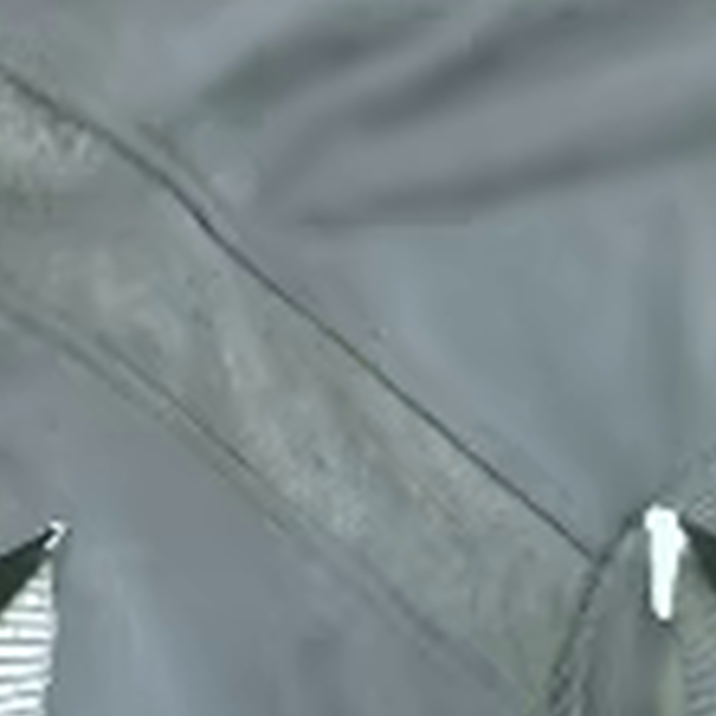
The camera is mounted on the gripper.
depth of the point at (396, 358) ~36.1 centimetres
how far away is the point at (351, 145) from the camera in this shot ~35.0 centimetres
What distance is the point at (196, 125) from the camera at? ~34.0 centimetres
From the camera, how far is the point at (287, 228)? ~35.2 centimetres
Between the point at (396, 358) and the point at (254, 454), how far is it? ~4.1 centimetres
